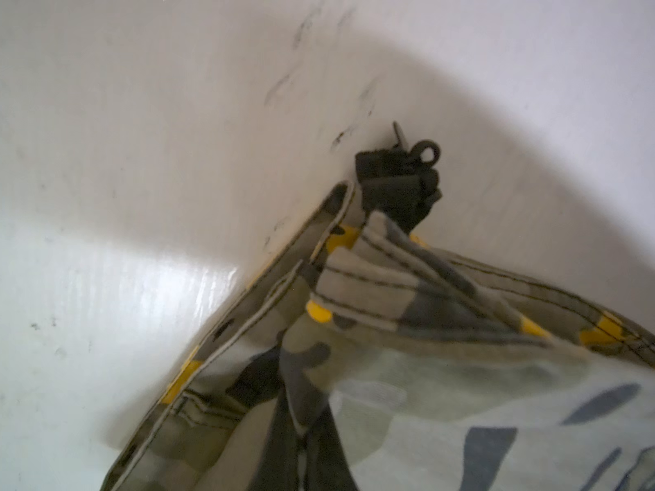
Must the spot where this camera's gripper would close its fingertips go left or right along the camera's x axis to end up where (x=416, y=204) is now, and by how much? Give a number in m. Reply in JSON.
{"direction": "right", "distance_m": 0.040}

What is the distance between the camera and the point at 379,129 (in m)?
0.096

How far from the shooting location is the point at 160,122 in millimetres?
79

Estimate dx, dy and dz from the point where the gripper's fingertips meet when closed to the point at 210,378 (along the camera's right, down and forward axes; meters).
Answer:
(-0.038, 0.000, 0.015)

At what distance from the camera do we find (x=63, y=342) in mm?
98

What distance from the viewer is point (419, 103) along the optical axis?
0.317ft

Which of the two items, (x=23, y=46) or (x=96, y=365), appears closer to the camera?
(x=23, y=46)

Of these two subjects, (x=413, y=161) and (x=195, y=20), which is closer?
(x=195, y=20)

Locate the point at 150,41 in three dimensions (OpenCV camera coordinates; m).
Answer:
(-0.049, -0.053, 0.071)

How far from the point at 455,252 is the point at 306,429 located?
0.303ft

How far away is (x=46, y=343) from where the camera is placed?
0.096 meters

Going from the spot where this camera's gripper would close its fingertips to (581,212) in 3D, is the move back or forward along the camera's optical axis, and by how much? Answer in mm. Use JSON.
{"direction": "forward", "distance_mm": 40}

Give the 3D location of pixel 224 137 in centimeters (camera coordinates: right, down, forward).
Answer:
(-3.3, -3.2, 8.5)

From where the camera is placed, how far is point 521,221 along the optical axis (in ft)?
0.420

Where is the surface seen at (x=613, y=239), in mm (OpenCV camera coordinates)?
(137, -3, 146)

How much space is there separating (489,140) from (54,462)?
233 mm

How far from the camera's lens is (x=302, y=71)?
3.29 inches

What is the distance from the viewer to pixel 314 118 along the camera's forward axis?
3.53 inches

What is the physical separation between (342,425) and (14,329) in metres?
0.136

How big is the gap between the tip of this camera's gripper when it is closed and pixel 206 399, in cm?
4.7

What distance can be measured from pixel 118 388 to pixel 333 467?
0.106 meters

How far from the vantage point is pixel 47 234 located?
0.269 feet

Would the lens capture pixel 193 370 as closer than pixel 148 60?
No

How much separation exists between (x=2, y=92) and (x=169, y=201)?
4.9cm

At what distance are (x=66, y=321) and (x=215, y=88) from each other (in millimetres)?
98
